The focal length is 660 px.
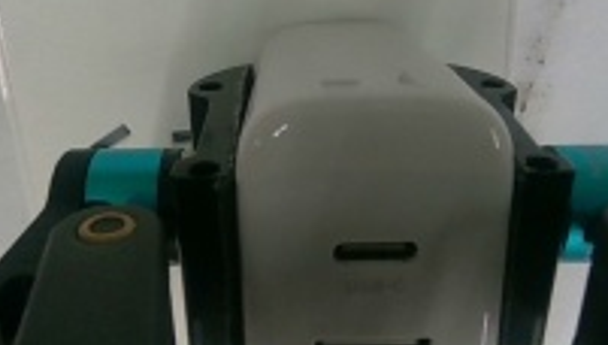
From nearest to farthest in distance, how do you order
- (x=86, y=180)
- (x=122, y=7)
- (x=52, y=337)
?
(x=52, y=337), (x=86, y=180), (x=122, y=7)

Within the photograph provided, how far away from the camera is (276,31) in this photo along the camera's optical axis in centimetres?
10.7

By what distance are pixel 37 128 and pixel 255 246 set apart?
5.5cm

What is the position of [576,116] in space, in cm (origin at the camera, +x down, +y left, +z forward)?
(-1.3, -6.2, 15.1)

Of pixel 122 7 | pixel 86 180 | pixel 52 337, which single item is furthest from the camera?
pixel 122 7

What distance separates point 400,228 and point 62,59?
64 mm

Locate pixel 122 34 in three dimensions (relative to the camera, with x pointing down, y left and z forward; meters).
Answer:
(-0.022, 0.029, 0.104)

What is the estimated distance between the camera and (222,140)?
0.082 metres

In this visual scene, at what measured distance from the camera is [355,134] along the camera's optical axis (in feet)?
0.238

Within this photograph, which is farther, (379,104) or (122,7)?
(122,7)

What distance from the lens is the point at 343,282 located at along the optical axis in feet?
0.242

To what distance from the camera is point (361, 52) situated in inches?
3.42

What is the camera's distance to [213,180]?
0.075 m

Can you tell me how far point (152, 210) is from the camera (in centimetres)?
7.7

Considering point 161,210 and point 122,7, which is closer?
point 161,210

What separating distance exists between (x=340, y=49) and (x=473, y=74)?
0.033m

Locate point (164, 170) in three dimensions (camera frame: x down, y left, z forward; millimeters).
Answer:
(0, 17, 78)

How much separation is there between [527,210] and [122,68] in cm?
6.6

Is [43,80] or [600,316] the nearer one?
[600,316]

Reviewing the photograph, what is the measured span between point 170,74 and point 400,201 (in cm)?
5.1

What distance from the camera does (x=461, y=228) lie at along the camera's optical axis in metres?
0.074

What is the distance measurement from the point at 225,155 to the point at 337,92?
0.62 inches

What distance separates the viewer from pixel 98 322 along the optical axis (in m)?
0.059
